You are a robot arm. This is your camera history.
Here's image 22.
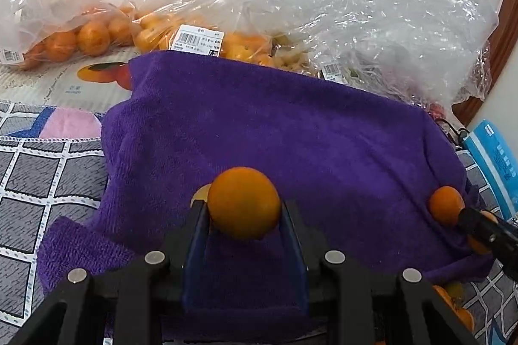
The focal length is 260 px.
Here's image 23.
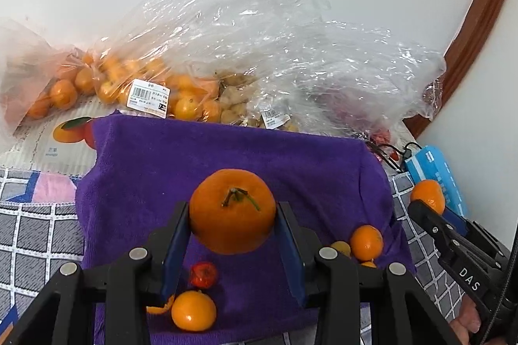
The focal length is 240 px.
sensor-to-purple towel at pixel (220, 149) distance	27cm.
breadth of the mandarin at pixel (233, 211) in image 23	4cm.
